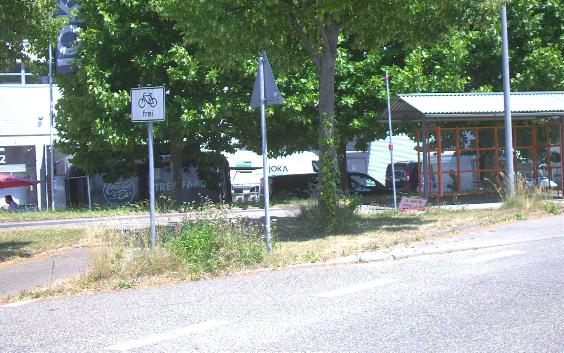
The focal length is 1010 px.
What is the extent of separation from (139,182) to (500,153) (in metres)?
11.3

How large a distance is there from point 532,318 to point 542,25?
19.7 m

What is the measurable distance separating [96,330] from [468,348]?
3.33m

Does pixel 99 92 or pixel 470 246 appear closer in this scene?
pixel 470 246

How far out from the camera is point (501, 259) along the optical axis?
13226 millimetres

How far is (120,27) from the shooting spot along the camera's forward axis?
24.4 m

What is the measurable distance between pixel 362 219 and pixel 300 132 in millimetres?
9654

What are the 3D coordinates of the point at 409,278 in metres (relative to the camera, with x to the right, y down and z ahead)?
(1.50, 1.21, 11.68)

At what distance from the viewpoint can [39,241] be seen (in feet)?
60.4

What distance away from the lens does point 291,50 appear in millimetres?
18937

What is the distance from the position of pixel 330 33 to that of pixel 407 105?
6.89 meters

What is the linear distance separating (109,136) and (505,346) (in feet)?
62.4

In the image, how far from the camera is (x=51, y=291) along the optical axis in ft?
39.3

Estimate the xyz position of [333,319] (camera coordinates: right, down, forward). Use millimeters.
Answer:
(491, 1323, 9190)

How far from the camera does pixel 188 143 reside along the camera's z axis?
26.2 meters

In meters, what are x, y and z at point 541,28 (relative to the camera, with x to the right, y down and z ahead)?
(7.12, -3.90, 27.45)

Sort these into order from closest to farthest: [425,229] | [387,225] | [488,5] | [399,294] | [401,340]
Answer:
[401,340] < [399,294] < [488,5] < [425,229] < [387,225]

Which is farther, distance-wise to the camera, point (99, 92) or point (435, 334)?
point (99, 92)

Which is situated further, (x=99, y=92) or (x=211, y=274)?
(x=99, y=92)

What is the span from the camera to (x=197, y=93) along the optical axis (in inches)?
997

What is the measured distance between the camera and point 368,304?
10.0 metres

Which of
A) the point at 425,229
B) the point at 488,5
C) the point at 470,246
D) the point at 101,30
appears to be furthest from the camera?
the point at 101,30

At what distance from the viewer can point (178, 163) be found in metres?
30.9
